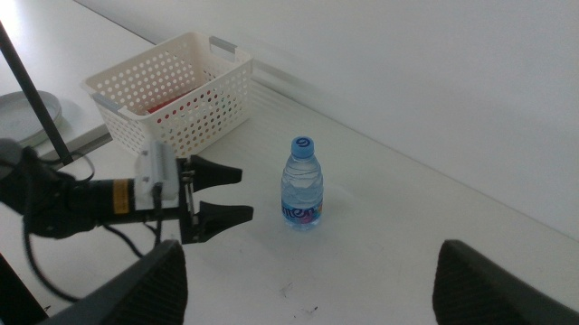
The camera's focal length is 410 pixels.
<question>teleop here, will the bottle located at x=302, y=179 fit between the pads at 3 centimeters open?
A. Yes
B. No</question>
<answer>B. No</answer>
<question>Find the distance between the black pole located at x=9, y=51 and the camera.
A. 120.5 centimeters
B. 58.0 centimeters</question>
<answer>B. 58.0 centimeters</answer>
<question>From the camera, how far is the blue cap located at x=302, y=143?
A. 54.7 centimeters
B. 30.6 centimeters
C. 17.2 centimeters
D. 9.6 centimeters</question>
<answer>A. 54.7 centimeters</answer>
